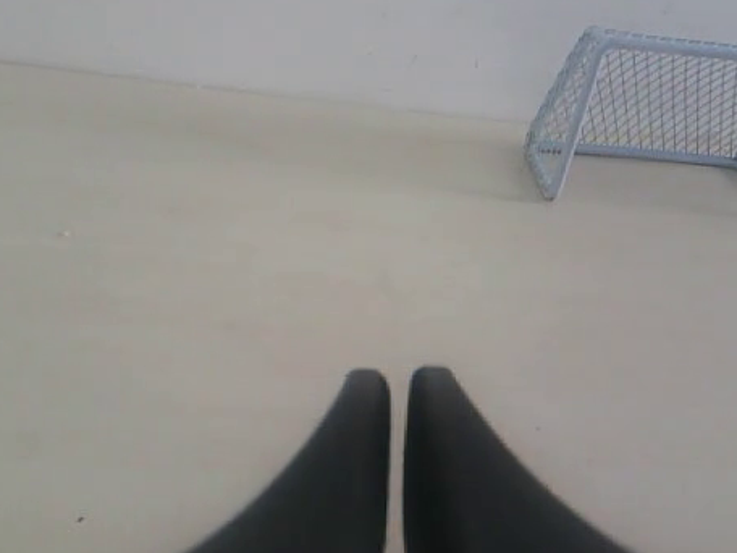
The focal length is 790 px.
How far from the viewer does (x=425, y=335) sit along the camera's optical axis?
433mm

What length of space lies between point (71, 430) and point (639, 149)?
0.499 m

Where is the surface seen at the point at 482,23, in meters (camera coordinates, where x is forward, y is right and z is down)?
(0.643, 0.093, -0.207)

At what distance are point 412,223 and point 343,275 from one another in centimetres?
8.2

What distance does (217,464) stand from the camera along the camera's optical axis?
0.345 m

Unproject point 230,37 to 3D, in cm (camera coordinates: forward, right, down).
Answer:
(64.6, -11.2, -19.3)

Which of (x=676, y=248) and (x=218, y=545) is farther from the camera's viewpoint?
(x=676, y=248)

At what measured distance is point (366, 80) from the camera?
26.46 inches

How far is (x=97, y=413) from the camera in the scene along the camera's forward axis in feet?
1.184

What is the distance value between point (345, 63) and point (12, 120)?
0.257m

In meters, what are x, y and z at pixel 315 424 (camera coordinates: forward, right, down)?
(0.370, -0.024, 0.068)

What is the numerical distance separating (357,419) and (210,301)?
0.348 metres

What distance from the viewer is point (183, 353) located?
0.399m

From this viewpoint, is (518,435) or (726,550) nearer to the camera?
(726,550)

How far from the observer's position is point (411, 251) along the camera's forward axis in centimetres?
50.1

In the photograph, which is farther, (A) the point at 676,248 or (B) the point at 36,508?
(A) the point at 676,248

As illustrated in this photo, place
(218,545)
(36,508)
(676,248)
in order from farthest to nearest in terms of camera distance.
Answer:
(676,248)
(36,508)
(218,545)

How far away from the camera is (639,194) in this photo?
0.609 meters

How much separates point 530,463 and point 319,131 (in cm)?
35.0

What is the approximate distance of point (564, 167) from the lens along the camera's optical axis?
56.6cm

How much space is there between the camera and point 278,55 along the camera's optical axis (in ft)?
2.154

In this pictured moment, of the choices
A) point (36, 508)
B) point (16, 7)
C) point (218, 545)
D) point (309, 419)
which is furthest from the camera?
point (16, 7)

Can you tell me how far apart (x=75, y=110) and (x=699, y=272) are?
46.2 cm
